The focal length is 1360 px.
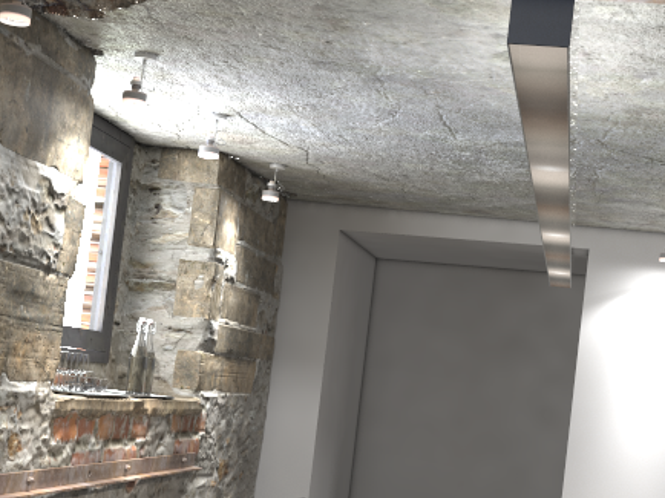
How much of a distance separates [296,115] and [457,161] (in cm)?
87

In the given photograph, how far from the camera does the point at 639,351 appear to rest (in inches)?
269

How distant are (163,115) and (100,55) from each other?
3.02ft

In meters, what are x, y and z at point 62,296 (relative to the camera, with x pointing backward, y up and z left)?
(-4.18, -0.15, 0.84)

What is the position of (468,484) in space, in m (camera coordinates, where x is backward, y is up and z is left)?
(-8.25, -1.44, -0.83)

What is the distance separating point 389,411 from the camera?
8.39 metres

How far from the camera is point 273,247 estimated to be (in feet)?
22.8

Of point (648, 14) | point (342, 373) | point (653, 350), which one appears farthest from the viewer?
point (342, 373)

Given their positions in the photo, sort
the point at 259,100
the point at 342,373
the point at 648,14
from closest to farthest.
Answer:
the point at 648,14
the point at 259,100
the point at 342,373

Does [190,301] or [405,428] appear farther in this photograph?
[405,428]

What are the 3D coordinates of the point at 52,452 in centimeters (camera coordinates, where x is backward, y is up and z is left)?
(-419, -64, 87)

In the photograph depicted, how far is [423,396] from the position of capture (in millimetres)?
8354

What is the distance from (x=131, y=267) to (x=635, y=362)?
103 inches

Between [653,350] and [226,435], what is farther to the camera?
[653,350]

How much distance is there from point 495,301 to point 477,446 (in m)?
0.90

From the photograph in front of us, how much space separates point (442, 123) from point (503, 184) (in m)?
1.25

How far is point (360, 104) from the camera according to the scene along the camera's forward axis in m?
4.62

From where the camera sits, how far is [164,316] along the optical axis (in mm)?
5862

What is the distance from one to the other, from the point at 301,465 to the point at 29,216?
3.50 m

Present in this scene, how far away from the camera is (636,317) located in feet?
22.5

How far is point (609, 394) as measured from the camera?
6.84 m

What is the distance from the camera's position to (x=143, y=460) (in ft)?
16.5

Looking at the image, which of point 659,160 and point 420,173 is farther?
point 420,173
